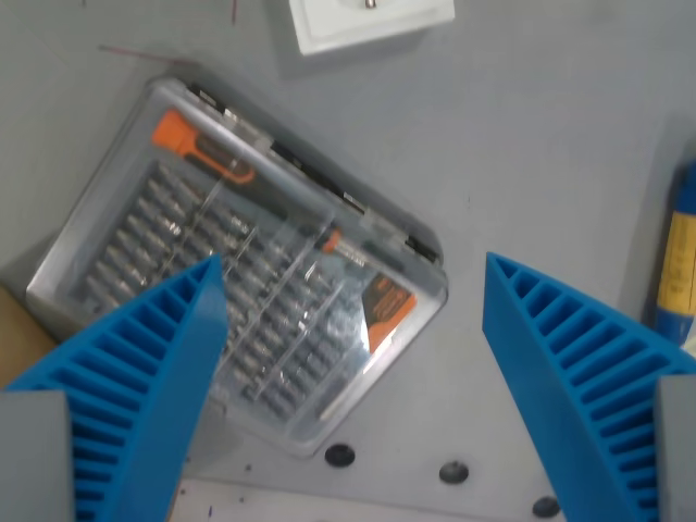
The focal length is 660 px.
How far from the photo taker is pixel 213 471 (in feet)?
1.294

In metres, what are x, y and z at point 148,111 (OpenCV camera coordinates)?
(-0.090, -0.070, 0.294)

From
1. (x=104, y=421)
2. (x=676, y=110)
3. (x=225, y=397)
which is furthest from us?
(x=225, y=397)

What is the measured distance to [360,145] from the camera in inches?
12.52

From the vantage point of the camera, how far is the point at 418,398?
0.378 metres

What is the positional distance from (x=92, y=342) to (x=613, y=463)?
0.083m

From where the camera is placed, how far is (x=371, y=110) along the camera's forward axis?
312 millimetres

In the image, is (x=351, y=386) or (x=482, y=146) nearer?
(x=482, y=146)

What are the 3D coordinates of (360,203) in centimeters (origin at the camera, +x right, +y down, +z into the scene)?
(0.4, -3.1, 31.7)

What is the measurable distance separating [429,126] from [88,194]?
6.44 inches

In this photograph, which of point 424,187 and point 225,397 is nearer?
point 424,187

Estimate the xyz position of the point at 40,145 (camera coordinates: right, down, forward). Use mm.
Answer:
(-147, -58, 314)

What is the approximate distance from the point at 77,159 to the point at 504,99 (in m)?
0.205

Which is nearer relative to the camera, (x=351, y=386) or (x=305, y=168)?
(x=305, y=168)

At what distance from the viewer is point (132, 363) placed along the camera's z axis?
114 mm

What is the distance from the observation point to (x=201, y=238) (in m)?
0.316

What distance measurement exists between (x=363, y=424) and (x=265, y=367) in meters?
0.078

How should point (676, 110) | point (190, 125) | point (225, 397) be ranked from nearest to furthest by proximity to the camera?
point (190, 125) → point (676, 110) → point (225, 397)

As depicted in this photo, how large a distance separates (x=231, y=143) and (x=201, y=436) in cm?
18.1

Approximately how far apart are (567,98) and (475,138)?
45 mm

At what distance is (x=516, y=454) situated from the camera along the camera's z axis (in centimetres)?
39.5

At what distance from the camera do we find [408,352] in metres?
0.365

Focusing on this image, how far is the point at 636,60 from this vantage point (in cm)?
30.5
